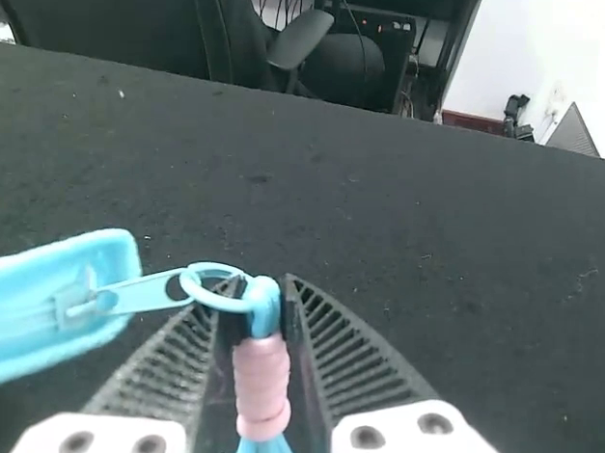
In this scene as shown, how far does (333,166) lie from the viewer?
0.33 metres

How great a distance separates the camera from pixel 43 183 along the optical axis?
0.967 feet

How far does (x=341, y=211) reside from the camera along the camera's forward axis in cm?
29.4

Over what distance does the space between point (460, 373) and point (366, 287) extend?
65 millimetres

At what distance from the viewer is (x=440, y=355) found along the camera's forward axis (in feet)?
0.75

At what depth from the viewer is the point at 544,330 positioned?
9.57 inches

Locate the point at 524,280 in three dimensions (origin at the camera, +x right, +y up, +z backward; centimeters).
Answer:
(13.3, -3.3, -26.5)

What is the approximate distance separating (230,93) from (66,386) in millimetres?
267

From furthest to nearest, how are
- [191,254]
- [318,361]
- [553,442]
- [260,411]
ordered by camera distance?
[191,254] > [553,442] > [260,411] > [318,361]

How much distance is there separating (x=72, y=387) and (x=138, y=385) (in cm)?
14.6

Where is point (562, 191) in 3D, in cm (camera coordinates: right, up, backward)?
(18.9, 2.6, -32.2)

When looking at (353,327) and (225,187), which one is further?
(225,187)

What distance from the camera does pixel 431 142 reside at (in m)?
0.35

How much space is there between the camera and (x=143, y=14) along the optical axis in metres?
0.50

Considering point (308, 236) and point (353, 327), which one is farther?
point (308, 236)

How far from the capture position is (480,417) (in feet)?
0.68

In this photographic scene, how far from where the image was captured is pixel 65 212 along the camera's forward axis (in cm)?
27.9

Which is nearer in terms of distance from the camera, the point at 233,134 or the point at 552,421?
the point at 552,421

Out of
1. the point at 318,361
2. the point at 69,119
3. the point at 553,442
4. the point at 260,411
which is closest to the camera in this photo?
the point at 318,361

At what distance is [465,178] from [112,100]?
292mm

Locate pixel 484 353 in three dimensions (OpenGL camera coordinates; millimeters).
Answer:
(95, -66, -231)

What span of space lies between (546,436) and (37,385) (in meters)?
0.24
